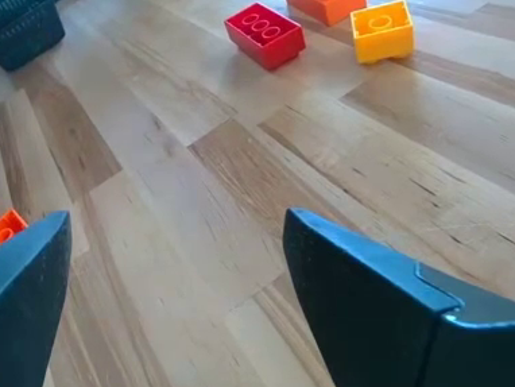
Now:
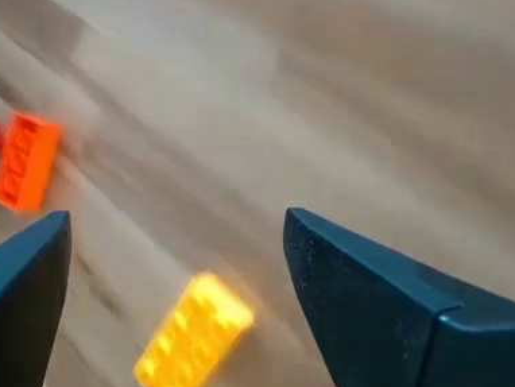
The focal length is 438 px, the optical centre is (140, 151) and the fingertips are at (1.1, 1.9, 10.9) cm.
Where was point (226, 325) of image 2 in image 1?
out of view
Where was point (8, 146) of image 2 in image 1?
out of view
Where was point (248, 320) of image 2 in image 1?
out of view
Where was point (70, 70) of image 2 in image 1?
[82, 199]
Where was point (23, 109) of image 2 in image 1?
[21, 210]
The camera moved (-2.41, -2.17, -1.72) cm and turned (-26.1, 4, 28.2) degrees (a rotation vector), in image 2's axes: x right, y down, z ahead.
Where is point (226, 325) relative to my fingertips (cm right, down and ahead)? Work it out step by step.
Match in image 1: out of view, so can't triangulate
Depth ≈ 20.8 cm
Right of the camera = (x - centre x) × depth / focal length = (226 - 140) × 20.8 / 438 = 4.1 cm
Down from the camera = (y - centre y) × depth / focal length = (325 - 151) × 20.8 / 438 = 8.3 cm
From the fingertips = (right, down, depth) - fingertips = (4.1, 8.3, 20.8) - (1.1, 1.9, 10.9) = (3.0, 6.4, 9.9) cm
Would the fingertips close on that exact spot? no
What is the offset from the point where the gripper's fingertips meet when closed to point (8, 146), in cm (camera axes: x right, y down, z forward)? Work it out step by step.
Match in image 1: out of view, so can't triangulate
Depth ≈ 30.4 cm
Right of the camera = (x - centre x) × depth / focal length = (8 - 140) × 30.4 / 438 = -9.2 cm
Down from the camera = (y - centre y) × depth / focal length = (146 - 151) × 30.4 / 438 = -0.3 cm
From the fingertips = (right, down, depth) - fingertips = (-9.2, -0.3, 30.4) - (1.1, 1.9, 10.9) = (-10.3, -2.2, 19.5) cm
Would the fingertips close on that exact spot? no
